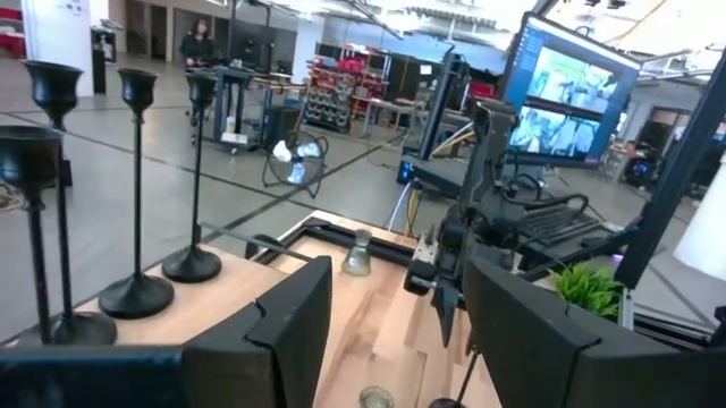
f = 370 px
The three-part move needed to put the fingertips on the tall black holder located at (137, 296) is 233 millimetres left, 147 millimetres down and 206 millimetres forward.
